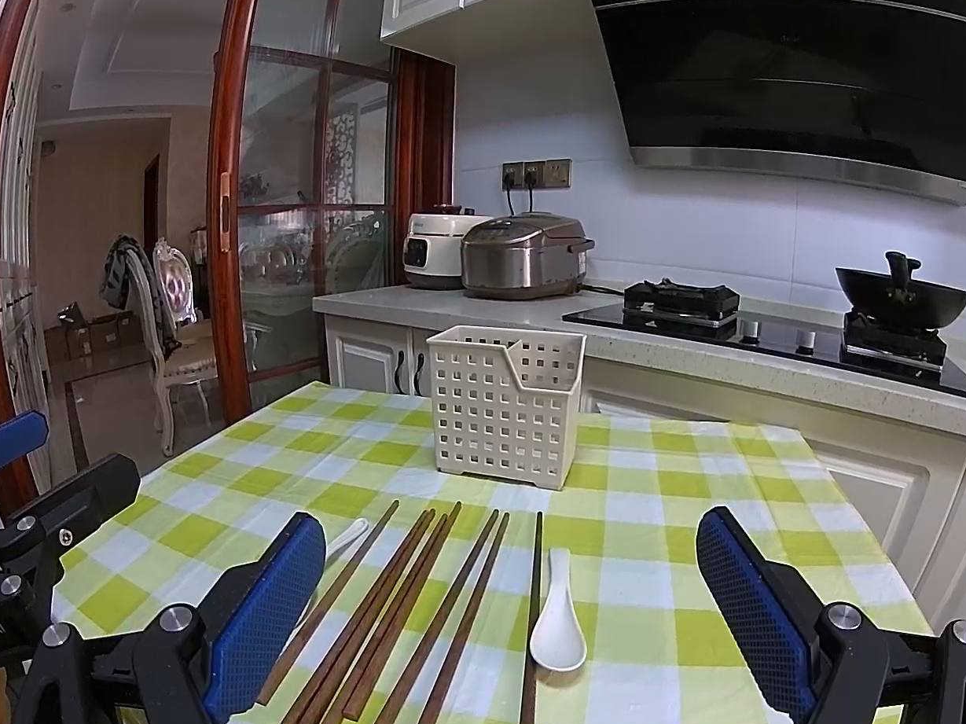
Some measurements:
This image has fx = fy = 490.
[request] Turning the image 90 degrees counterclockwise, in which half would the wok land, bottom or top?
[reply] top
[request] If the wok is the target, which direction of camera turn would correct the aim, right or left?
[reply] right
